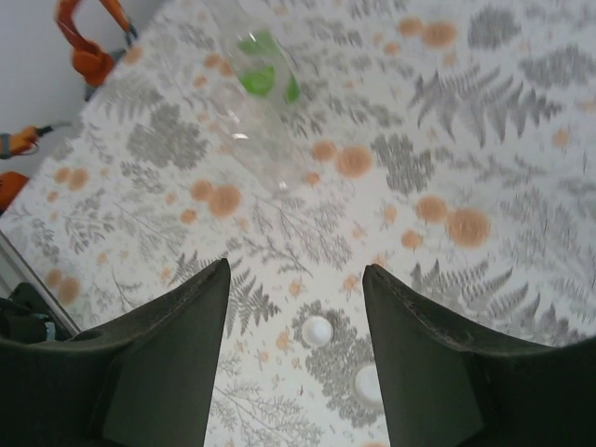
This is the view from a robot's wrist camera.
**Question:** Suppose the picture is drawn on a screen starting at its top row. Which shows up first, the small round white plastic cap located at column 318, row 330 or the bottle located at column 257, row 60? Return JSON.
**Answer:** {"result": "the bottle"}

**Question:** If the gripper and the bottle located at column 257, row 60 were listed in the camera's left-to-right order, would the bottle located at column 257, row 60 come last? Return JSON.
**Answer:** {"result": "no"}

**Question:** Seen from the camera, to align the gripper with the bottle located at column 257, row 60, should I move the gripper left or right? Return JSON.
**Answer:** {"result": "left"}

